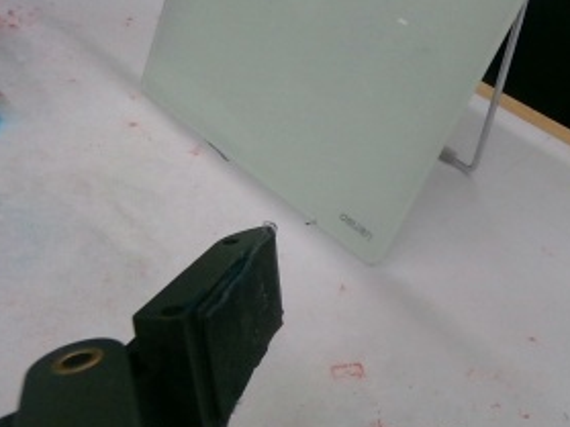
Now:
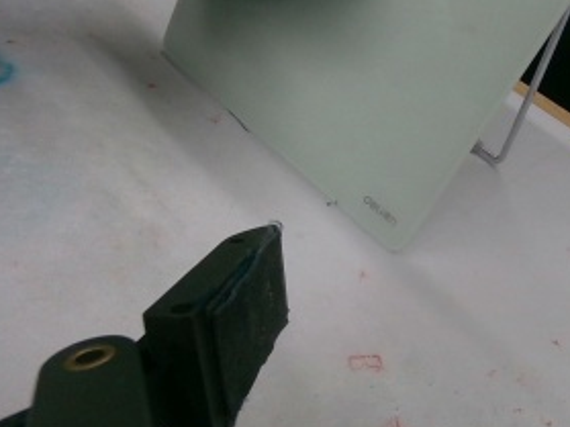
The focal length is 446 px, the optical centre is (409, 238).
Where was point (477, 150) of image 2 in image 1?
[450, 159]
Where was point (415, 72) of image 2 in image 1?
[378, 94]
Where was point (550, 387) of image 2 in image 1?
[527, 381]
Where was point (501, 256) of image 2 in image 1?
[477, 260]
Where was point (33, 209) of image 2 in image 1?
[26, 251]
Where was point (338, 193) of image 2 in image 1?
[315, 212]
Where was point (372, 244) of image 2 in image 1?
[351, 258]
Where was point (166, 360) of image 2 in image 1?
on the gripper
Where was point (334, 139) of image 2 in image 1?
[308, 162]
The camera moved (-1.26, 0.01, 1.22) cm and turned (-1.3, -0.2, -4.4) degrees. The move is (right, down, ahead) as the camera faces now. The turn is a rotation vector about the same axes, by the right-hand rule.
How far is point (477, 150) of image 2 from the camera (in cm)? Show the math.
In image 1: (450, 159)
Lens distortion: small
Corrected for the turn = (450, 159) rotated by (1.3, 0.2, 4.4) degrees = (458, 152)
Parallax in x = 458 - 477 = -19 px
Pixels from centre = 458 - 409 = 49 px
Depth = (focal length * move right - pixels from centre * move ahead) / parallax = (446 * (-1.26) - 49 * 1.22) / (-19) = (-561.96 - 59.78) / (-19) = -621.74 / (-19) = 32.7 cm
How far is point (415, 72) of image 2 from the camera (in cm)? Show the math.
In image 1: (378, 94)
Lens distortion: small
Corrected for the turn = (378, 94) rotated by (1.3, 0.2, 4.4) degrees = (391, 81)
Parallax in x = 391 - 415 = -24 px
Pixels from centre = 391 - 409 = -18 px
Depth = (focal length * move right - pixels from centre * move ahead) / parallax = (446 * (-1.26) - (-18) * 1.22) / (-24) = (-561.96 - (-21.96)) / (-24) = -540 / (-24) = 22.5 cm
